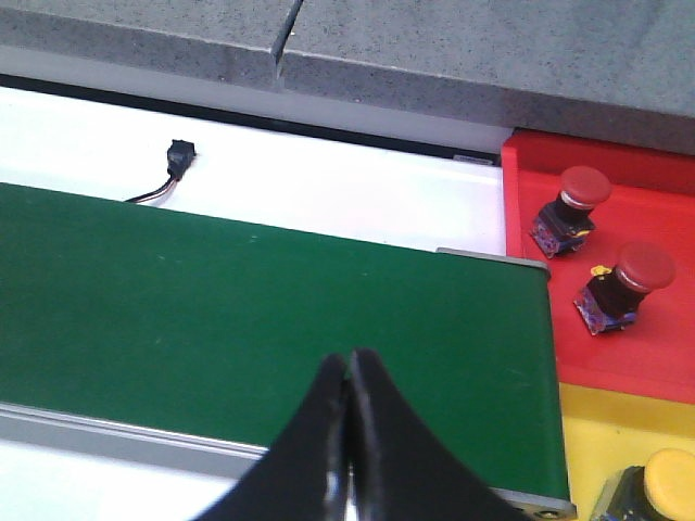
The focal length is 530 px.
Q: From the yellow plastic tray at (614, 429), in which camera directions and by how much does the red plastic tray at (647, 358) lie? Left/right, up/down, forward/back please. Answer in millimeters.
A: 43 millimeters to the right, then 41 millimeters up, then 35 millimeters forward
Q: The red plastic tray at (647, 358) is the goal: which vertical direction on screen gets the yellow button at (669, 471) there?
A: up
Q: Would a leftward move of the gripper carry it away from the red button at (584, 183)? True or false?
A: true
